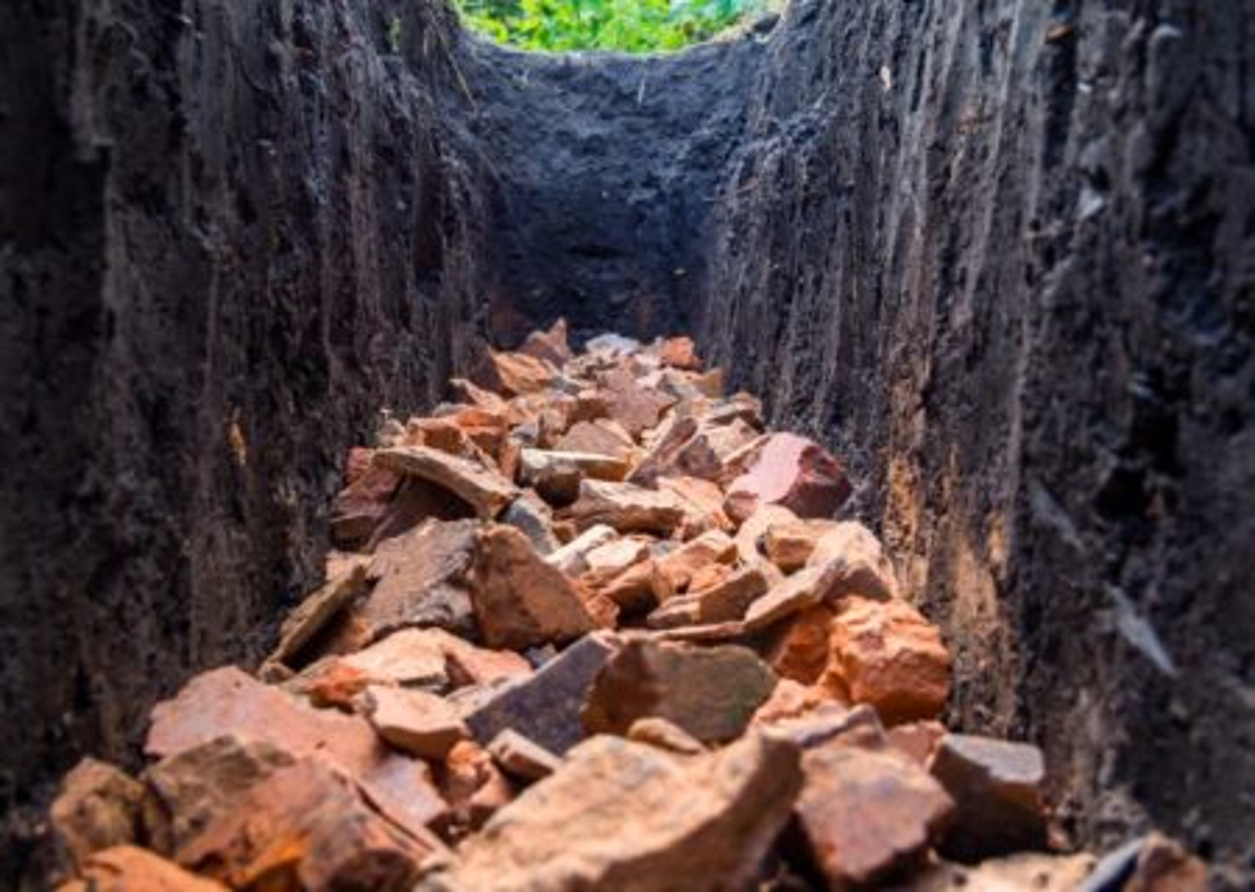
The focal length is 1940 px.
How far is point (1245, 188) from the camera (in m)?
0.645
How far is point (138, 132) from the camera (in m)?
0.785
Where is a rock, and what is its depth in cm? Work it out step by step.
Location: (294, 737)
Endpoints: (165, 701), (442, 801)
Size in the image = √((442 - 165)² + (801 - 701)²) = 294 px
Physical size ≈ 12.0 cm
Distance = focal length × physical size / size in the image = 1940 × 12.0 / 294 = 79.2 cm
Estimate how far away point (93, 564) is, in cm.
73.6
